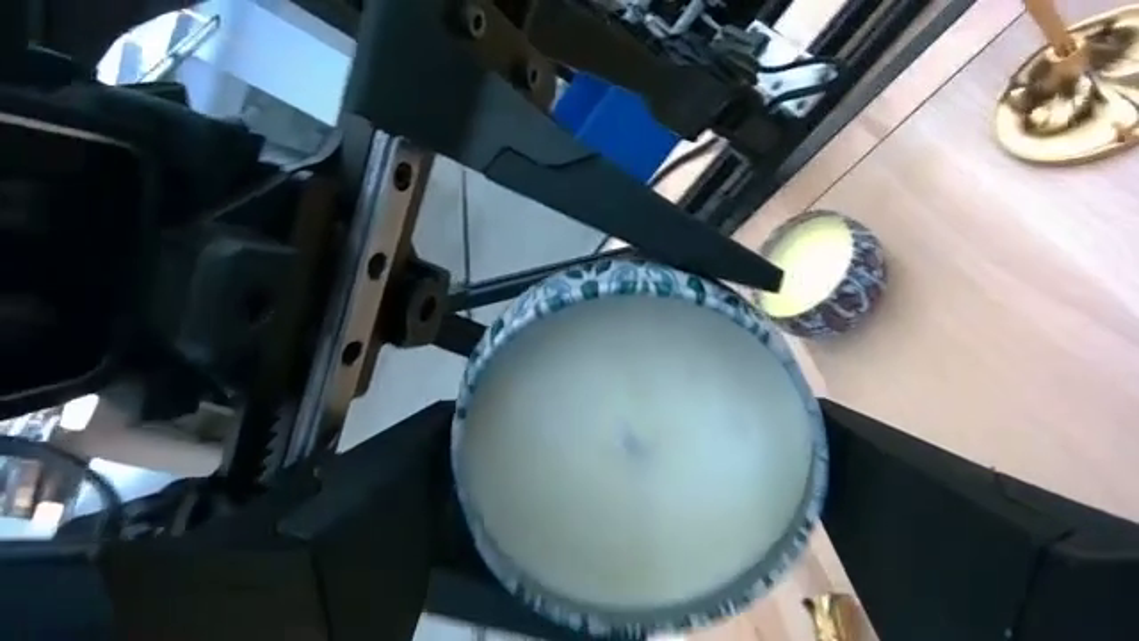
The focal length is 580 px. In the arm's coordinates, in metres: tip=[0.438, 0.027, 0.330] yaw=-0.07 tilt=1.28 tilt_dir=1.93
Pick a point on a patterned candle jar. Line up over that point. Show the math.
Patterned candle jar: pixel (638, 438)
Where the gripper would land: (1050, 585)
Error right in the picture ≈ 0.012 m (measured parallel to the ground, though from here the point appears left of the landing spot)
Error up in the picture ≈ -0.011 m (measured parallel to the ground, though from here the point appears above the landing spot)
Picture right, in the arm's axes = (cos(yaw), sin(yaw)) = (cos(-0.07), sin(-0.07)) = (0.998, -0.070)
Picture up, in the arm's axes = (-sin(yaw), cos(yaw)) = (0.070, 0.998)
Move = error right * picture right + error up * picture up = 0.012 * (0.998, -0.070) + (-0.011) * (0.070, 0.998) = (0.011, -0.012) m
Goal = tip + move = (0.438, 0.027) + (0.011, -0.012) = (0.449, 0.015) m
Length of the move = sqrt(0.011^2 + (-0.012)^2) = 0.016 m
Lined up before moving (within 0.02 m)? 0.016 < 0.02, so yes
